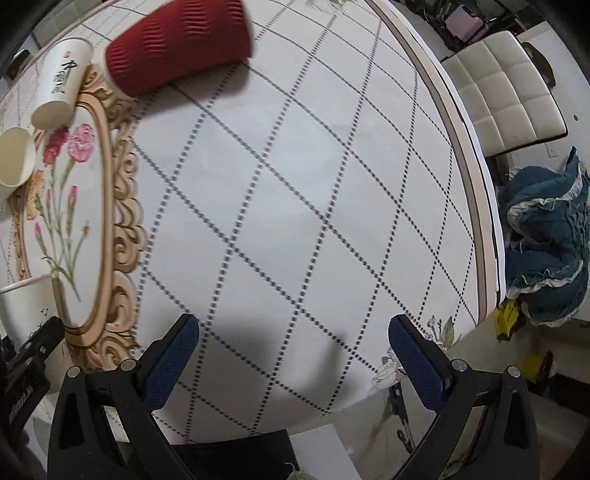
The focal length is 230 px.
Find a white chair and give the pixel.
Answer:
(508, 96)

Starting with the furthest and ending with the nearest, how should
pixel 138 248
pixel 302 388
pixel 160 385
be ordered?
pixel 302 388, pixel 138 248, pixel 160 385

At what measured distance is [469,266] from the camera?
19.5 cm

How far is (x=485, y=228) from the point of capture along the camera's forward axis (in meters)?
0.196

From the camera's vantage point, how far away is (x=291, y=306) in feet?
0.525

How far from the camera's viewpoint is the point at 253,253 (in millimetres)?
154

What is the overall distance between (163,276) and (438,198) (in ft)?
0.811

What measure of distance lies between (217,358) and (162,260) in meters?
0.084

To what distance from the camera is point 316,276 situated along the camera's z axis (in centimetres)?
16.3

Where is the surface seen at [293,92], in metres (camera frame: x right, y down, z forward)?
(0.000, -0.131, 0.155)

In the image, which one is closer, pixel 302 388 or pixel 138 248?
pixel 138 248

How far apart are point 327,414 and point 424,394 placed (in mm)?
145

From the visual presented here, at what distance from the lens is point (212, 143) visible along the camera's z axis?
0.146m

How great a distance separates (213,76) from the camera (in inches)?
5.60

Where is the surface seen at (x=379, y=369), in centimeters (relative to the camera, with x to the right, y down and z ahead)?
(7.8, 10.7, 17.6)

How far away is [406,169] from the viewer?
0.577 feet

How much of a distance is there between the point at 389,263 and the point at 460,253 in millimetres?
97

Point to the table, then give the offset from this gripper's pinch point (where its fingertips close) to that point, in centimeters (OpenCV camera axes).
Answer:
[295,184], offset (0.0, -8.4, 2.9)

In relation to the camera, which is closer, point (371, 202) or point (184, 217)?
point (184, 217)
